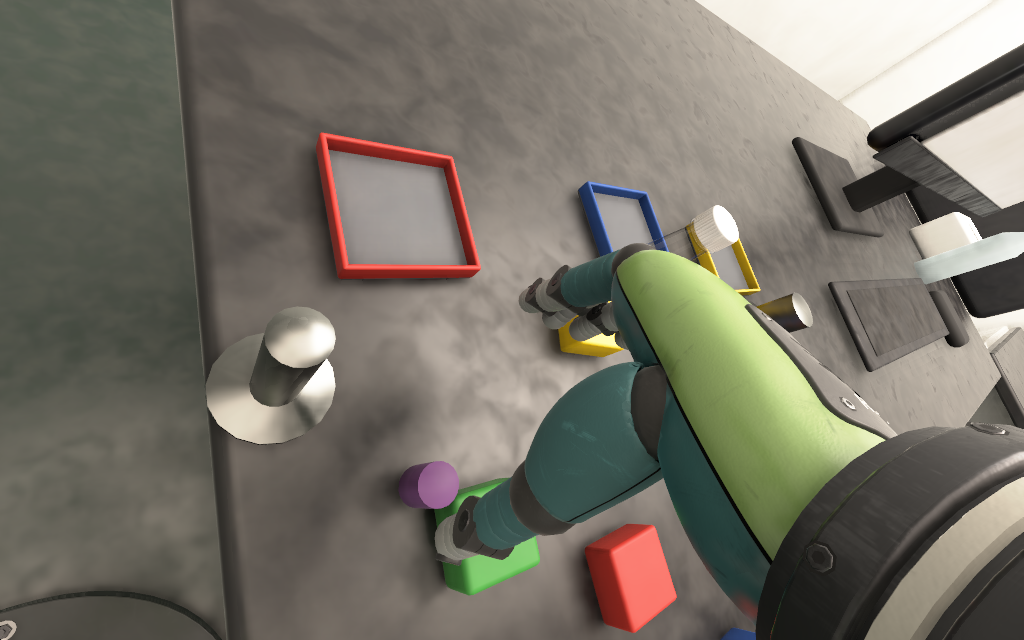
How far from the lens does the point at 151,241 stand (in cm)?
86.5

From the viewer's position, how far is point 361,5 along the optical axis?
1.168 feet

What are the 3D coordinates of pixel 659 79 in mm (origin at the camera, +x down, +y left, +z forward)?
(-372, -228, 653)

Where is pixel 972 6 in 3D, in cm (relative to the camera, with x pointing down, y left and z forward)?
(-160.4, -235.6, 215.9)

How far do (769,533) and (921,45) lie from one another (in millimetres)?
3583

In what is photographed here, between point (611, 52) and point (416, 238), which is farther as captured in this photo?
point (611, 52)

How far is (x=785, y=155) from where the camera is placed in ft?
2.909

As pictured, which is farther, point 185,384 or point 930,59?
point 930,59

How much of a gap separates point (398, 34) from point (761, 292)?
0.550 m

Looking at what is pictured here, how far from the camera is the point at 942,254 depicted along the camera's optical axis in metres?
1.183

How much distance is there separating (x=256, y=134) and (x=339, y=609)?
278 millimetres

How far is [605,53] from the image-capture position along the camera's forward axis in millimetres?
580

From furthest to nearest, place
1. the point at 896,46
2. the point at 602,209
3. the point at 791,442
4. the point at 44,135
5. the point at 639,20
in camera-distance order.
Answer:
the point at 896,46 → the point at 44,135 → the point at 639,20 → the point at 602,209 → the point at 791,442

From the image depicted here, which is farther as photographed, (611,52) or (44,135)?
(44,135)

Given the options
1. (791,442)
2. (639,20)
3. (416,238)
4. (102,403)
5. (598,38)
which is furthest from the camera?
(102,403)

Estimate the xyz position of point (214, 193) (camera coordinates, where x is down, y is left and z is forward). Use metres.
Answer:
(-0.073, 0.171, 0.242)

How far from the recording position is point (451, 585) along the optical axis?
0.760 ft

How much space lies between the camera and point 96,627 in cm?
62.6

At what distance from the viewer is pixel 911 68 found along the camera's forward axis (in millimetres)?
2417

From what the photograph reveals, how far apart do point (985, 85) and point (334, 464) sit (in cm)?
73.4

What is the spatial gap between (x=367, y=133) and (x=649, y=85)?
0.486m

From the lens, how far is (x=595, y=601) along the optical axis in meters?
0.289

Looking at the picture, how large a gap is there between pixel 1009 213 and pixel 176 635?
2382 millimetres
